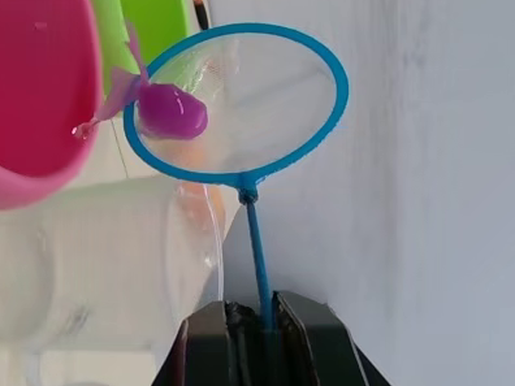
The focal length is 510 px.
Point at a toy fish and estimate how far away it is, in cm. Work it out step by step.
Position in the image: (171, 115)
Opposite edges: (112, 83), (204, 129)
Size in the image = sqrt((204 - 112)^2 + (129 - 83)^2) = 103 px
True size: about 3.6 cm
Depth = focal length * true size / size in the image = 510 * 3.6 / 103 = 17.8 cm
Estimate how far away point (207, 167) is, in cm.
17.4
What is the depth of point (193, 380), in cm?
6.6
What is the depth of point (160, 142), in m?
0.177
